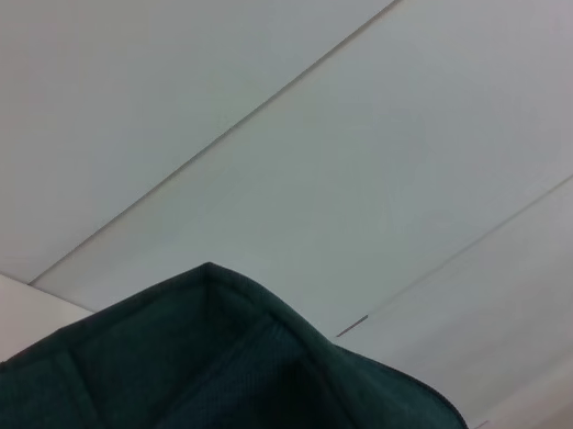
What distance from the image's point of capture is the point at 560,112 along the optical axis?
585mm

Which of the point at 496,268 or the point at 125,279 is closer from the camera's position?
the point at 125,279

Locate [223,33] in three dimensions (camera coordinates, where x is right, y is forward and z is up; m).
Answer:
(-0.036, 0.380, 0.103)

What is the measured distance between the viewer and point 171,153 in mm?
432

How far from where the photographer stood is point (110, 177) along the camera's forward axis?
42.6 centimetres

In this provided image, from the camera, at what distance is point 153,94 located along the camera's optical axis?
39.2cm

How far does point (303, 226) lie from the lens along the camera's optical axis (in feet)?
1.825

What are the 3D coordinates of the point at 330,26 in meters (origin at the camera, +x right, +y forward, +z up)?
(0.027, 0.409, 0.114)

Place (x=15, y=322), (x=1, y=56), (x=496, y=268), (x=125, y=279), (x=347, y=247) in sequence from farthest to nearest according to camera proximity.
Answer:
(x=496, y=268), (x=347, y=247), (x=125, y=279), (x=15, y=322), (x=1, y=56)

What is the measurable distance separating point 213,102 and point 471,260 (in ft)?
1.376

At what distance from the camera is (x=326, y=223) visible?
0.568m

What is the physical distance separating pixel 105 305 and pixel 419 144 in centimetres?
28.1

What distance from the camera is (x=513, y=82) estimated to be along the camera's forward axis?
0.525 m

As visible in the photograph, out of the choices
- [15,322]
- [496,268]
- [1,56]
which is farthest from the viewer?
[496,268]

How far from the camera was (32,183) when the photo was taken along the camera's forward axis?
40.5 centimetres

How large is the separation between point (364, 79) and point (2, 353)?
29.2cm

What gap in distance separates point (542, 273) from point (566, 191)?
171mm

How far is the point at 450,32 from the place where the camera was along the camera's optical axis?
456 mm

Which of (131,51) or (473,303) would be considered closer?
(131,51)

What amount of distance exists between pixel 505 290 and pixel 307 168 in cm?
43.5

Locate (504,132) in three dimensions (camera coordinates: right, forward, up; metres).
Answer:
(0.182, 0.572, 0.069)

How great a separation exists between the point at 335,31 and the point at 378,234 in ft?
0.809

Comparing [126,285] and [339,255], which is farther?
[339,255]
